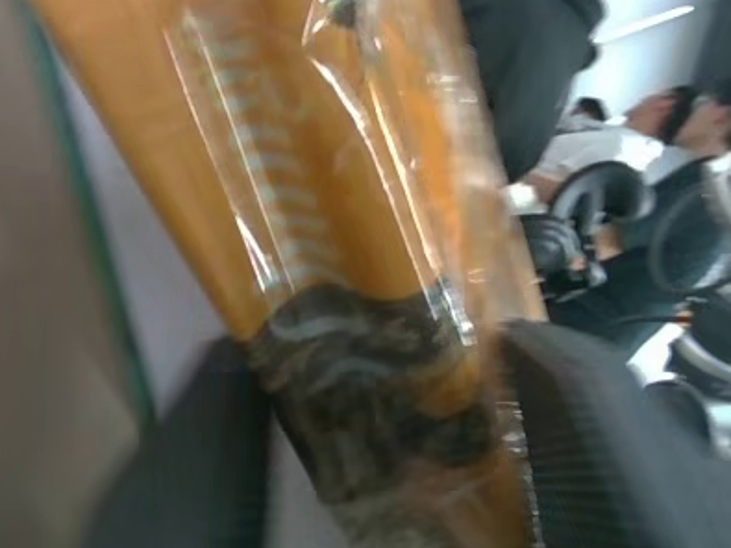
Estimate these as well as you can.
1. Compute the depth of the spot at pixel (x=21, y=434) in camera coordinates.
89 mm
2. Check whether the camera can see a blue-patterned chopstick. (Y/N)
N
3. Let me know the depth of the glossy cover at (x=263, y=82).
66 mm
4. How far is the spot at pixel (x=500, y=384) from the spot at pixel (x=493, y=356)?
4 mm
